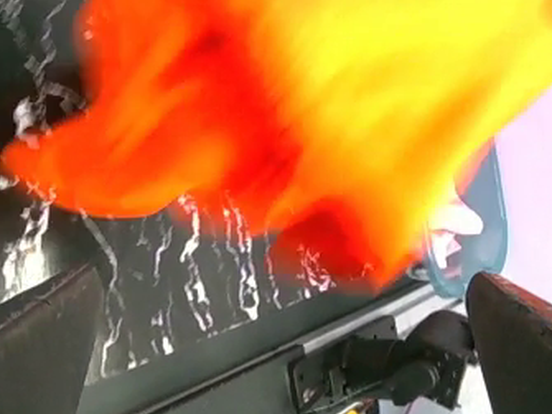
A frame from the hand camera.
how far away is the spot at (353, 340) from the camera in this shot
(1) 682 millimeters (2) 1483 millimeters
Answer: (1) 682 millimeters
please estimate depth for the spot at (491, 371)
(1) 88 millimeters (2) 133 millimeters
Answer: (2) 133 millimeters
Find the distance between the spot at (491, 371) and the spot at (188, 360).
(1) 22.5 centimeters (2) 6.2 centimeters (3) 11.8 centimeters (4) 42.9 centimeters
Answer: (4) 42.9 centimeters
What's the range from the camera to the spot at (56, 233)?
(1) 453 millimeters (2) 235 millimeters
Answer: (1) 453 millimeters
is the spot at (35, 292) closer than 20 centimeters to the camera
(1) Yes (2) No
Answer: (1) Yes
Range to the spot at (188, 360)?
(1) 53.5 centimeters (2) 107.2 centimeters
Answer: (1) 53.5 centimeters
